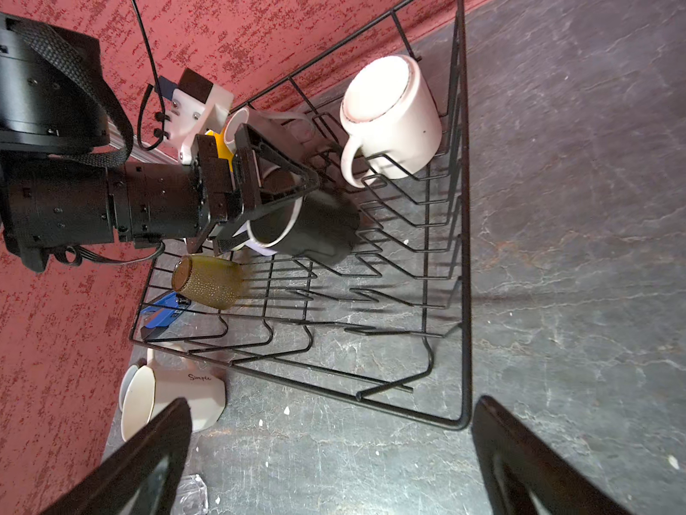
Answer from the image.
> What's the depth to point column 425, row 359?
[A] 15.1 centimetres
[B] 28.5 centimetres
B
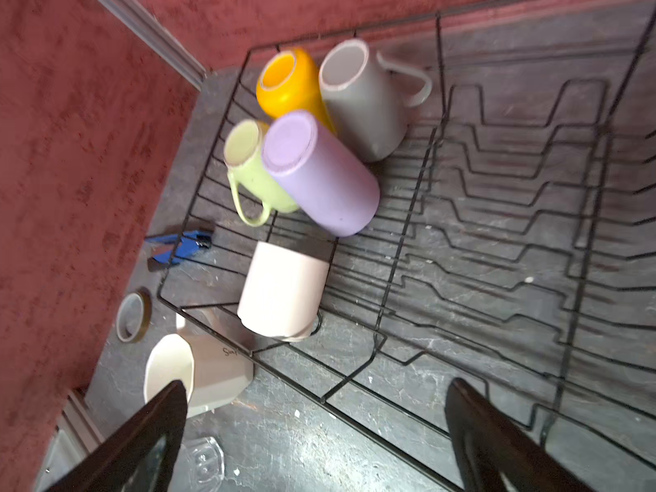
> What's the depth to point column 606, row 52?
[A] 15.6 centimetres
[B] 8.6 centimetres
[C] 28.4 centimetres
C
